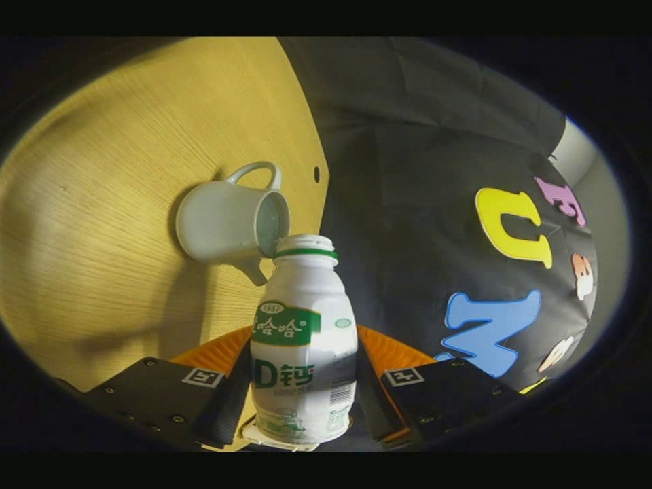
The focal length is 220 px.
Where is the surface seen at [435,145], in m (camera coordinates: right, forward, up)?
(0.437, 0.714, 0.437)

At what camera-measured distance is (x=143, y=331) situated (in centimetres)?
10.1

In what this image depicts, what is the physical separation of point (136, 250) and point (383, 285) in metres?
0.64

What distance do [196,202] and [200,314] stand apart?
4.34 inches

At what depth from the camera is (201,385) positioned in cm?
5.6

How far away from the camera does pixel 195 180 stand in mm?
155

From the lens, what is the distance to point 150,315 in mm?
110

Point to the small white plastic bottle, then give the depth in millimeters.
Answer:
[303,346], 91 millimeters

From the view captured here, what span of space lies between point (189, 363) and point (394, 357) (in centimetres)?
9.9

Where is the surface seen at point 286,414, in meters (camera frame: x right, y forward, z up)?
(-0.015, 0.078, -0.094)

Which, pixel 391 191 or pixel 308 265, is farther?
pixel 391 191

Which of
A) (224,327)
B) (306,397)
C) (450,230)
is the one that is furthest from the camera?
(450,230)

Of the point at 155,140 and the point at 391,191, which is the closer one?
the point at 155,140

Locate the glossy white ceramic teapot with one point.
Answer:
(225, 227)

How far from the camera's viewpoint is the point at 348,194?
0.78 m

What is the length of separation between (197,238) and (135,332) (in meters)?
0.09

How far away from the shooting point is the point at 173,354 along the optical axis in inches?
4.95

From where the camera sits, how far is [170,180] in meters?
0.13

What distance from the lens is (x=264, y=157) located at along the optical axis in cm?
27.9
